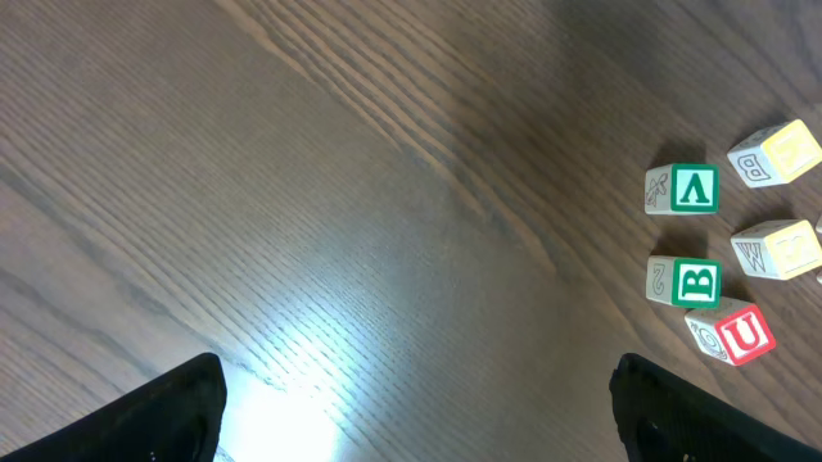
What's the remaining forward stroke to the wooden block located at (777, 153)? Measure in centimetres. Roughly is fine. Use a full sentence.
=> The remaining forward travel before the fingers are even with the wooden block located at (777, 153) is 18cm.
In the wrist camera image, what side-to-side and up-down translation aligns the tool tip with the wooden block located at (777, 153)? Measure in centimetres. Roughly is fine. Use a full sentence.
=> Lining up the fingers on the wooden block located at (777, 153) means moving them 23cm to the right and 0cm up.
